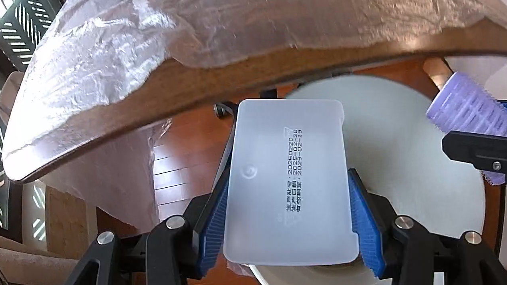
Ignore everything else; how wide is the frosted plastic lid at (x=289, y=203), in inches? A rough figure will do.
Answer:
2 in
